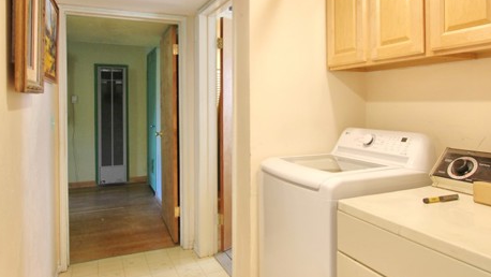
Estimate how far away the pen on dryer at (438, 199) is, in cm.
131.2
